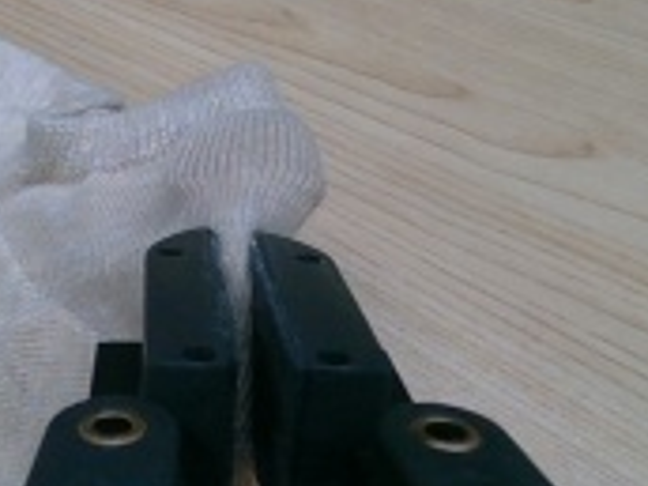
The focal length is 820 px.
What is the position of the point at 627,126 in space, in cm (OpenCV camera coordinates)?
(7.2, -2.8, 21.8)

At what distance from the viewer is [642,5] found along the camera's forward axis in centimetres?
25.2

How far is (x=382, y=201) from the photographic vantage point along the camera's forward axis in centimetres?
19.1

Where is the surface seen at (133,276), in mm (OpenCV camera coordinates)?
(-23, 4, 97)

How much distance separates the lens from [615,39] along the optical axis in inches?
9.45

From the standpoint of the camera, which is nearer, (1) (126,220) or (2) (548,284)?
(1) (126,220)

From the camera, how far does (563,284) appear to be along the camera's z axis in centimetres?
18.3

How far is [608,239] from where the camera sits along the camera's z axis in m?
0.194

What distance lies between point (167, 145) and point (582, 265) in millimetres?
115

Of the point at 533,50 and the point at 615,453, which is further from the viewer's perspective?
the point at 533,50

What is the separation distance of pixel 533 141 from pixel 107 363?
15.0 cm

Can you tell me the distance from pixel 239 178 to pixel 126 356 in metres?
0.027

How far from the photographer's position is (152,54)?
0.211 meters

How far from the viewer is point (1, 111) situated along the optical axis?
0.370 feet

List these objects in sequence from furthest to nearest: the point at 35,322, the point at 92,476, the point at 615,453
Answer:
1. the point at 615,453
2. the point at 35,322
3. the point at 92,476

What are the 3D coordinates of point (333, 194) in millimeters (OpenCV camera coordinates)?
(1, -11, 189)

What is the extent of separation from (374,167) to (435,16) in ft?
0.204

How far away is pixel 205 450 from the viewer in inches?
2.92

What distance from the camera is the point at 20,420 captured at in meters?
0.093

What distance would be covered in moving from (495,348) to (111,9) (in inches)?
5.29

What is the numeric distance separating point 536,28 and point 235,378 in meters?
0.190

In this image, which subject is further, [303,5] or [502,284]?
[303,5]

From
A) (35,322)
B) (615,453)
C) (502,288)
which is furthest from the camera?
(502,288)
